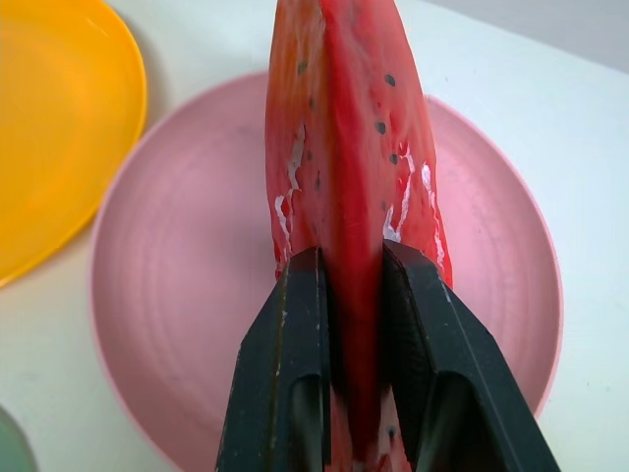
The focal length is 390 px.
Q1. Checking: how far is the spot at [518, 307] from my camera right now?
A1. 0.175 m

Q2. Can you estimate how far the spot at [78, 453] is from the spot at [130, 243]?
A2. 0.082 m

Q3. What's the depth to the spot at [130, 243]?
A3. 0.163 m

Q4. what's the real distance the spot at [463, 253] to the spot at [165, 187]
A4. 0.146 m

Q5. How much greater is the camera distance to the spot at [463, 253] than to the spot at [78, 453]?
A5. 0.048 m

